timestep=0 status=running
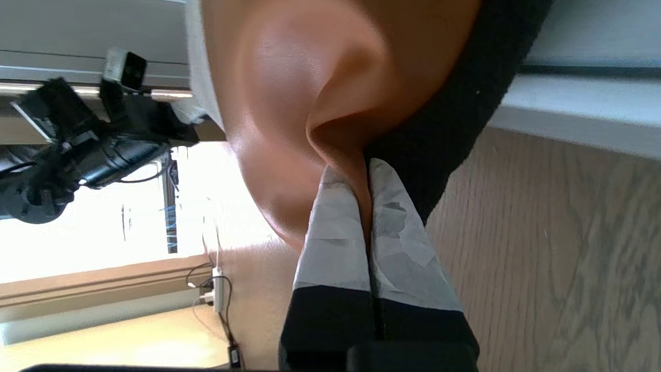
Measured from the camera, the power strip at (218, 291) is 1.47 meters away.
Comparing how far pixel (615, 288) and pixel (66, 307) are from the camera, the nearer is pixel (615, 288).
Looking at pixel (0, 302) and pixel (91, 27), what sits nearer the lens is pixel (91, 27).
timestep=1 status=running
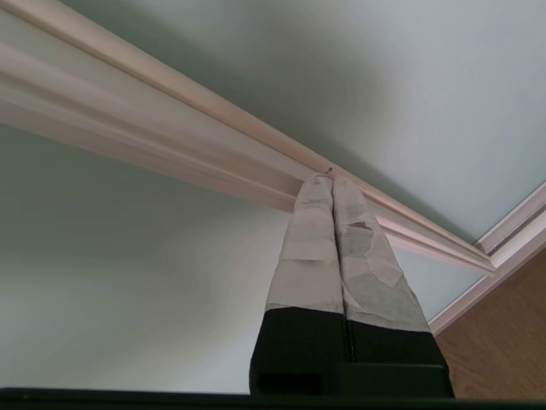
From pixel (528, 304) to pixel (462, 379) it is 0.16 meters.
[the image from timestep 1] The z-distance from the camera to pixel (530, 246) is 0.49 meters.
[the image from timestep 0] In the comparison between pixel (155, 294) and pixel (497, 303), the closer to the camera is pixel (497, 303).
